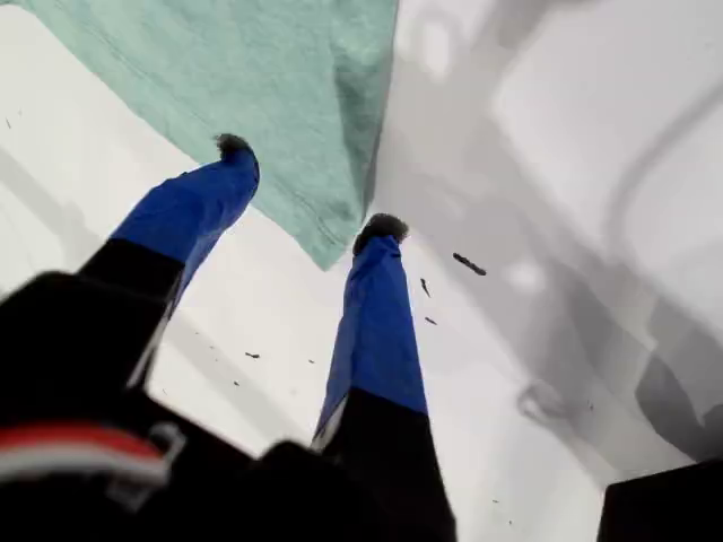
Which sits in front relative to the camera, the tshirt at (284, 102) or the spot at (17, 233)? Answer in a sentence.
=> Between the spot at (17, 233) and the tshirt at (284, 102), the nearer to the camera turns out to be the tshirt at (284, 102).
